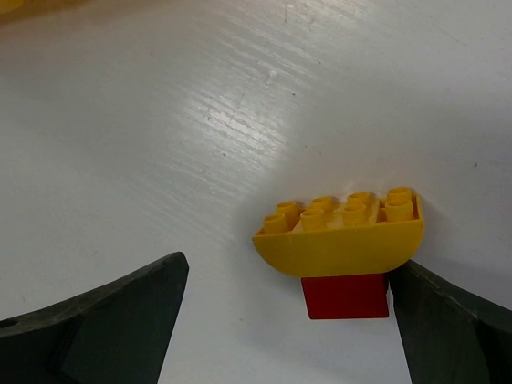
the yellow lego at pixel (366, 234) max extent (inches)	2.4
